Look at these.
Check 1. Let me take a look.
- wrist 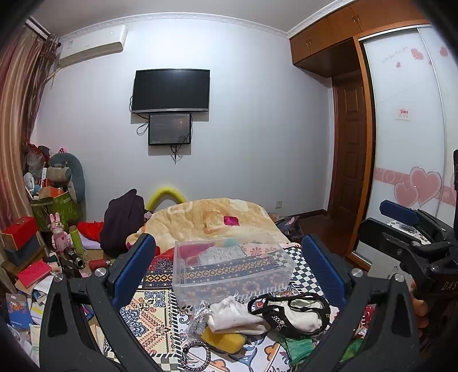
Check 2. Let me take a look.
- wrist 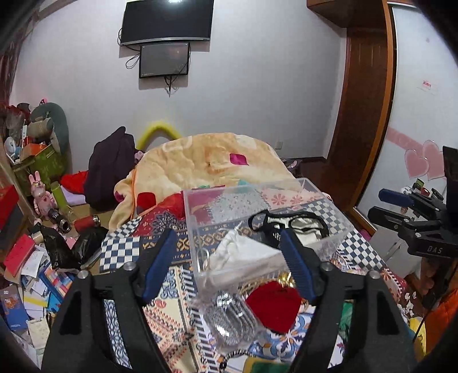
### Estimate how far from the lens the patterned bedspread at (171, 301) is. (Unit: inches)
7.9 inches.

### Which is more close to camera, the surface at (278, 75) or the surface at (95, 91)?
The surface at (95, 91).

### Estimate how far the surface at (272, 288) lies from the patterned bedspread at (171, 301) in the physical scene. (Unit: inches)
5.7 inches.

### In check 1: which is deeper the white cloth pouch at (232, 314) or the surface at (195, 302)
The surface at (195, 302).

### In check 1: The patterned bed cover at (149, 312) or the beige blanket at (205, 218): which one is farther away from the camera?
The beige blanket.

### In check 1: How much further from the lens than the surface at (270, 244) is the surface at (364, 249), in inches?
26.7 inches.

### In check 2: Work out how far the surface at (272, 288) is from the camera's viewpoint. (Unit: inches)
8.2 inches.

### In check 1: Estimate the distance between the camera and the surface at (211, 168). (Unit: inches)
68.1 inches.

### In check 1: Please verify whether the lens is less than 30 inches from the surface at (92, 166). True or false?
False.

